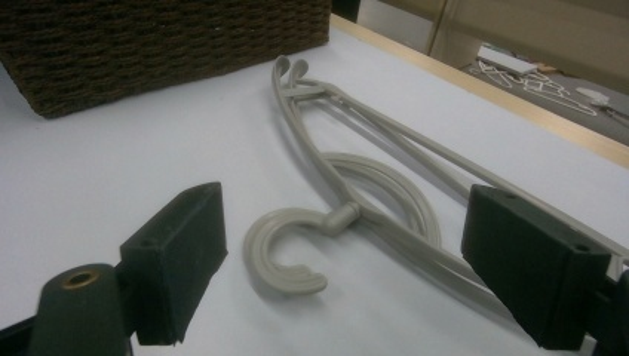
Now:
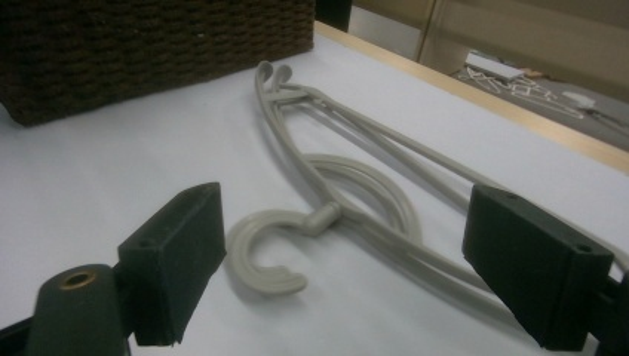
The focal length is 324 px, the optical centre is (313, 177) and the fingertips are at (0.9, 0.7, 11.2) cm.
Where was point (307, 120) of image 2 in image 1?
[324, 117]
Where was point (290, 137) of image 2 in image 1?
[307, 134]
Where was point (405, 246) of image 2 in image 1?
[422, 248]
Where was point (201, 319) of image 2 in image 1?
[223, 317]
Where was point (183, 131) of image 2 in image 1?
[200, 125]
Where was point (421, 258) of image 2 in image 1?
[438, 259]
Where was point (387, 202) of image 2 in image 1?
[406, 203]
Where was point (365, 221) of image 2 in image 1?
[384, 222]
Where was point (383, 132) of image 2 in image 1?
[400, 131]
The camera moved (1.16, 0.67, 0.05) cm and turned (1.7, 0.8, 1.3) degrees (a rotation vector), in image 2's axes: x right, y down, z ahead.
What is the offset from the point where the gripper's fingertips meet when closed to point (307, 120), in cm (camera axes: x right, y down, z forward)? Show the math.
Same point in image 1: (324, 117)
Lens distortion: small
With the camera's turn undone = (324, 117) rotated by (-1.7, -0.8, -1.3) degrees = (318, 127)
Disparity in x = 318 - 307 = 11 px
Pixels from centre = 318 - 313 = 5 px
Depth = (focal length * move right - pixels from centre * move ahead) / disparity = (324 * 1.16 - 5 * 0.05) / 11 = (375.84 - 0.25) / 11 = 375.59 / 11 = 34.1 cm
Right of the camera = (x - centre x) * depth / focal length = (307 - 313) * 34.1 / 324 = -0.6 cm
Down from the camera = (y - centre y) * depth / focal length = (120 - 177) * 34.1 / 324 = -6.0 cm
Offset = (right, down, depth) - fingertips = (-0.6, -6.0, 34.1) - (0.9, 0.7, 11.2) = (-1.5, -6.7, 22.9) cm
Between the fingers? no
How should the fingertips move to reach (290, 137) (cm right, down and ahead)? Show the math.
Same point in image 1: (307, 134)
Lens distortion: small
With the camera's turn undone = (307, 134) rotated by (-1.7, -0.8, -1.3) degrees = (302, 144)
Disparity in x = 302 - 290 = 12 px
Pixels from centre = 302 - 313 = -11 px
Depth = (focal length * move right - pixels from centre * move ahead) / disparity = (324 * 1.16 - (-11) * 0.05) / 12 = (375.84 - (-0.55)) / 12 = 376.39 / 12 = 31.4 cm
Right of the camera = (x - centre x) * depth / focal length = (290 - 313) * 31.4 / 324 = -2.2 cm
Down from the camera = (y - centre y) * depth / focal length = (137 - 177) * 31.4 / 324 = -3.9 cm
Offset = (right, down, depth) - fingertips = (-2.2, -3.9, 31.4) - (0.9, 0.7, 11.2) = (-3.1, -4.6, 20.2) cm
Between the fingers? no
